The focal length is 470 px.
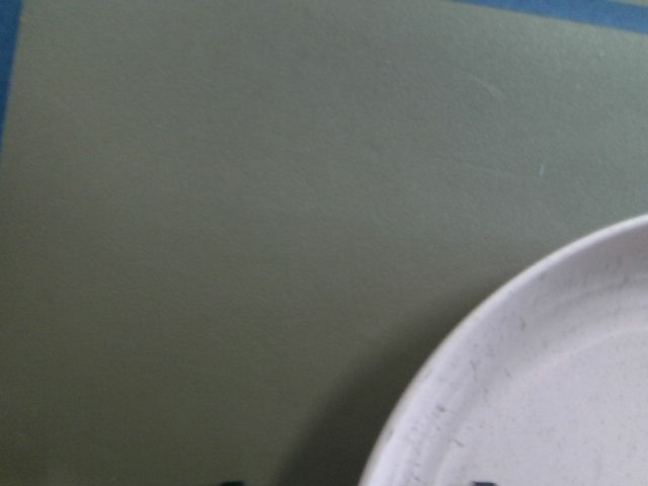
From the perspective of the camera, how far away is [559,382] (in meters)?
0.147

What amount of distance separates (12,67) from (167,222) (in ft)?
0.222

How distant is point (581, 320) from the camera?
0.479 ft

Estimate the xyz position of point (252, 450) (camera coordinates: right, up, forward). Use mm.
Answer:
(-23, -64, 148)

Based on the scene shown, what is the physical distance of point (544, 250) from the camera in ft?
0.515

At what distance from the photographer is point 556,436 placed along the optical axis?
0.480ft

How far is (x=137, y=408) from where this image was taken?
14.6cm

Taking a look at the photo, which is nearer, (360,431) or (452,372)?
(452,372)

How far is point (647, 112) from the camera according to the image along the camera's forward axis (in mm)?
161

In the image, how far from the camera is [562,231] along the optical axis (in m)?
0.158

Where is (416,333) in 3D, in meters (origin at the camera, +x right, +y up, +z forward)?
(0.030, -0.029, 0.153)

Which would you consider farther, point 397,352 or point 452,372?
point 397,352

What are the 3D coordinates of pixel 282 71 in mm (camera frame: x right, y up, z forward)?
(-13, 56, 152)

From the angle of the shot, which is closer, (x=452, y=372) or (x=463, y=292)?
(x=452, y=372)

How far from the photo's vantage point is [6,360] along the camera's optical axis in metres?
0.143

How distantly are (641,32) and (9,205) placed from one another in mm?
216

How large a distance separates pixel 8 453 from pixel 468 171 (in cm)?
16.9

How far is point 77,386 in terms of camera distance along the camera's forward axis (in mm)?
145

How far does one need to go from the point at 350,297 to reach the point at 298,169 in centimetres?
4.4

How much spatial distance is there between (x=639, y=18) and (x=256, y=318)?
166mm

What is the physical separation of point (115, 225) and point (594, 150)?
159 millimetres
